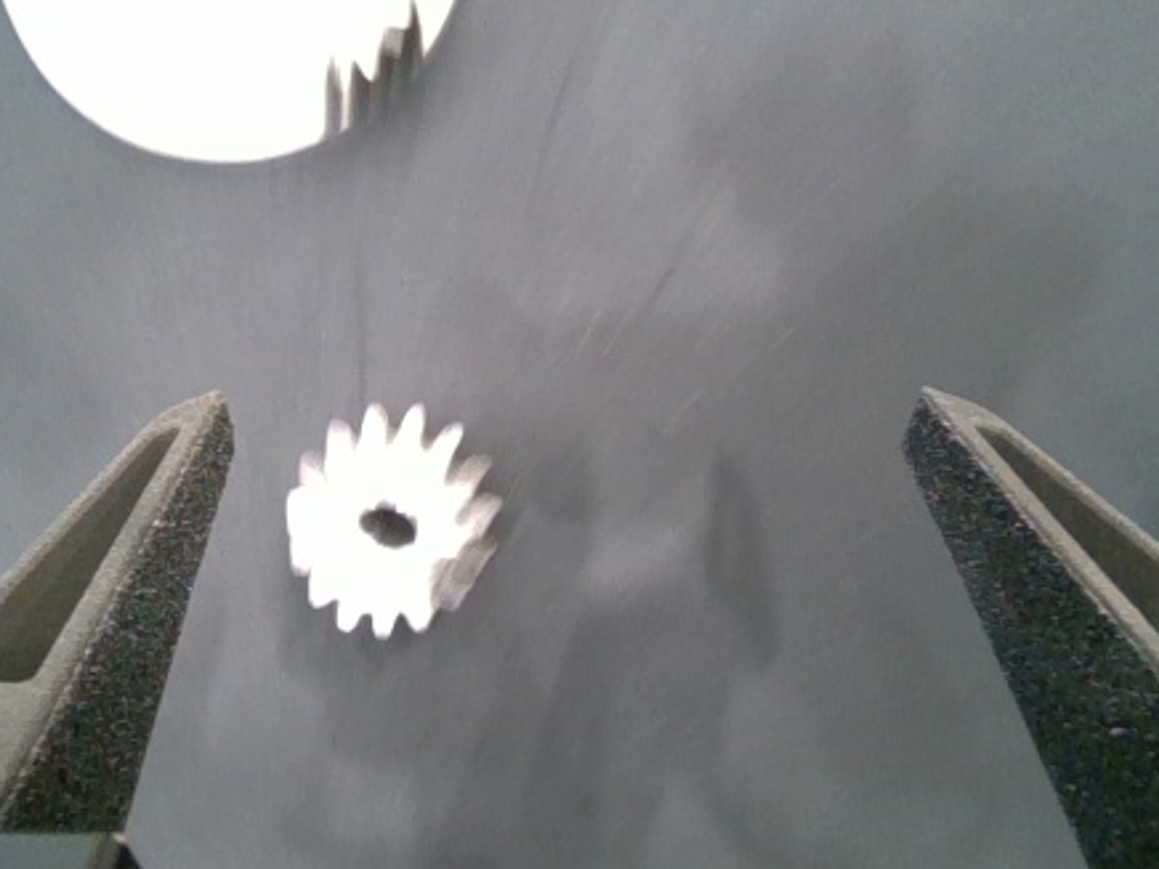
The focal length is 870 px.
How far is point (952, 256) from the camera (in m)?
0.228
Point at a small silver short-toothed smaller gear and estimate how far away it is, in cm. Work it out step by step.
Location: (392, 514)
Endpoints: (288, 520), (490, 520)
Size in pixels = 490 - 288 = 202 px
True size ≈ 4.8 cm
Depth = focal length · true size / size in pixels = 870 · 4.8 / 202 = 20.7 cm
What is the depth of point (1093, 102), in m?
0.226
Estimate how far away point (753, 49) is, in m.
0.229
